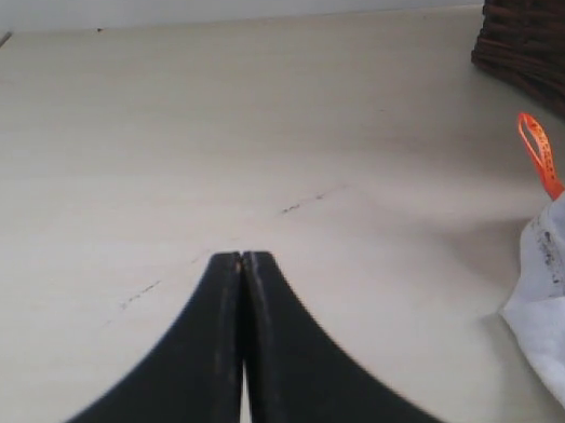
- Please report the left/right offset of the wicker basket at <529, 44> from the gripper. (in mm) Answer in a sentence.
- Compared with the fingertips, the wicker basket at <529, 44> sits off to the side by 246 mm right.
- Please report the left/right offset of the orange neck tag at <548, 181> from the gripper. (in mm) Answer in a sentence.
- Compared with the fingertips, the orange neck tag at <548, 181> sits off to the side by 190 mm right.
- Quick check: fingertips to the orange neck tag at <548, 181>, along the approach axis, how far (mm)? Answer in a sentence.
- The forward distance from the fingertips along the gripper's pointing direction to the orange neck tag at <548, 181> is 201 mm.
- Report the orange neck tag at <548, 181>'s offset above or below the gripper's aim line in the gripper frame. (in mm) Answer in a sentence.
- The up/down offset of the orange neck tag at <548, 181> from the tool axis, in the gripper's frame, is 62 mm down.
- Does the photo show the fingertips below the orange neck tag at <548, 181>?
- Yes.
